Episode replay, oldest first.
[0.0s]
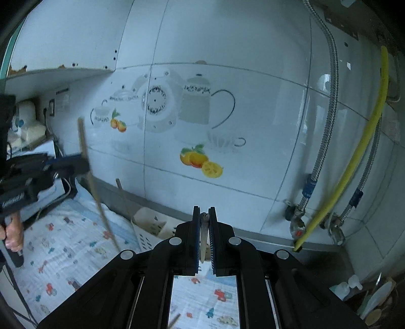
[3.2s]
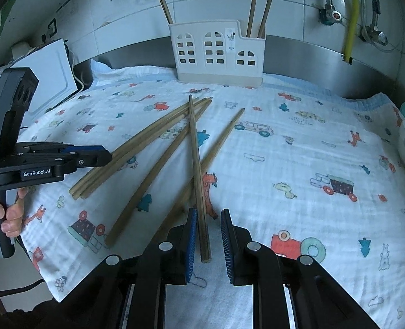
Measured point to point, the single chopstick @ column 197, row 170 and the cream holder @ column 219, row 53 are 26 cm apart.
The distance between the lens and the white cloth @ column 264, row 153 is 18 cm.
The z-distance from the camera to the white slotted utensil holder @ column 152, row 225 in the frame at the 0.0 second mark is 36 cm.
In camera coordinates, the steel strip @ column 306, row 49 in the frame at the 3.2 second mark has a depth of 28 cm.
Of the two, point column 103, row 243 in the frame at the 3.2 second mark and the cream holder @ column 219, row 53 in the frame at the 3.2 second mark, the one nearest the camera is point column 103, row 243 in the frame at the 3.2 second mark.
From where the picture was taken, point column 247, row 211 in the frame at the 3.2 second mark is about 13 cm away.
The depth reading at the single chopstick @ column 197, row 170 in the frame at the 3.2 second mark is 16 cm.
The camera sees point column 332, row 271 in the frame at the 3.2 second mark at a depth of 8 cm.
